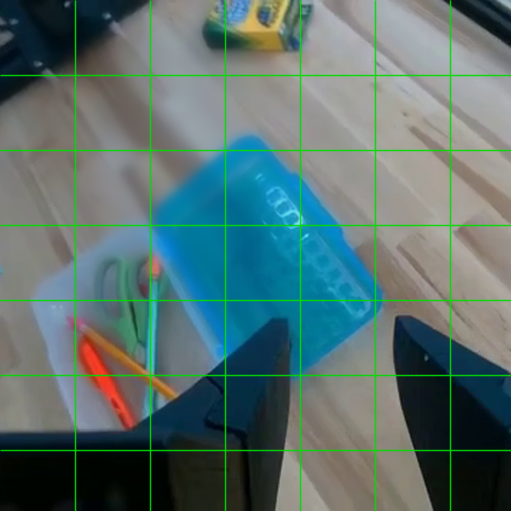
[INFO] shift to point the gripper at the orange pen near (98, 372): left: 20.6 centimeters; down: 19.6 centimeters
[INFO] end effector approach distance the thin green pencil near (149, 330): 27.3 centimeters
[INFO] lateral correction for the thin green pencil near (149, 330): left
